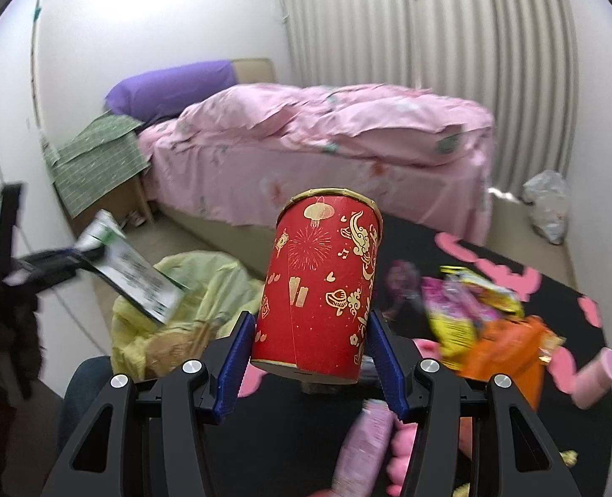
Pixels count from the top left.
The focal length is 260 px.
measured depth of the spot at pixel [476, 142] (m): 0.538
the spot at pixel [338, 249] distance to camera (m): 0.115
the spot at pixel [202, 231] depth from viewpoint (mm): 1249
